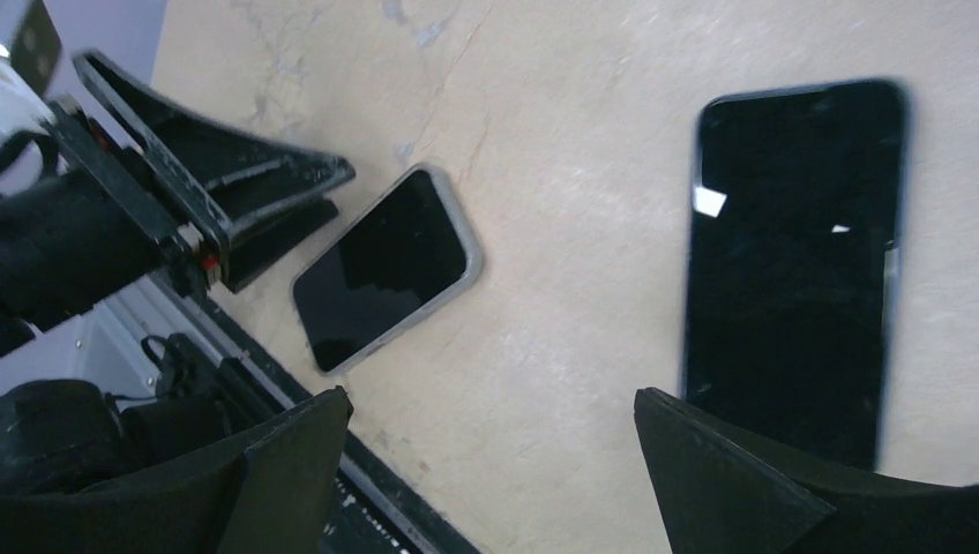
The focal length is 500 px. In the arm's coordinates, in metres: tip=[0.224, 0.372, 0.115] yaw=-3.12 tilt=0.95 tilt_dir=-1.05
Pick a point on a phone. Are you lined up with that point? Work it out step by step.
Phone: pixel (797, 195)
Where the gripper would land if lowered straight down: (616, 336)
Error right in the picture ≈ 0.072 m
Error up in the picture ≈ 0.058 m
Picture right, in the arm's axes = (cos(yaw), sin(yaw)) = (cos(-3.12), sin(-3.12)) = (-1.000, -0.022)
Picture up, in the arm's axes = (-sin(yaw), cos(yaw)) = (0.022, -1.000)
Move = error right × picture right + error up × picture up = 0.072 × (-1.000, -0.022) + 0.058 × (0.022, -1.000) = (-0.071, -0.060) m
Goal = tip + move = (0.224, 0.372) + (-0.071, -0.060) = (0.153, 0.312) m
Distance to move = √((-0.071)² + (-0.060)²) = 0.093 m
Lined up (within 0.02 m)? 0.093 ≥ 0.02, so no
